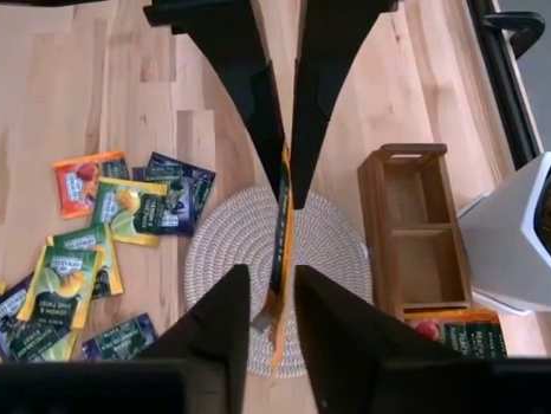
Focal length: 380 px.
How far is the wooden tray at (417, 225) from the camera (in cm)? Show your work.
Real size ~ 8.9 cm
Edge pixels: (366, 235), (457, 223)
Size in the image = sqrt((457 - 366)**2 + (235 - 223)**2) = 92 px
Depth = focal length * real size / size in the image = 380 * 8.9 / 92 = 36.8 cm
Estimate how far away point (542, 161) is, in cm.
30.8
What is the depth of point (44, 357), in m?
0.356
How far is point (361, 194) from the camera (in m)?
0.434
